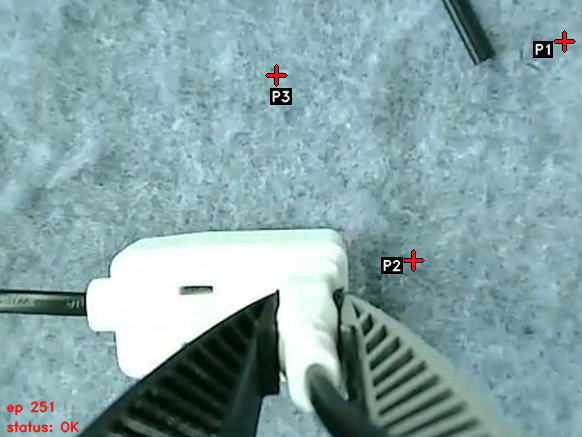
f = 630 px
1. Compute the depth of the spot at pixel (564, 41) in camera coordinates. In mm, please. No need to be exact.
111 millimetres
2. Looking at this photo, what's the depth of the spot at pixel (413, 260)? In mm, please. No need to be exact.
127 millimetres
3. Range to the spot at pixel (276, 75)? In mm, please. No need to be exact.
118 millimetres
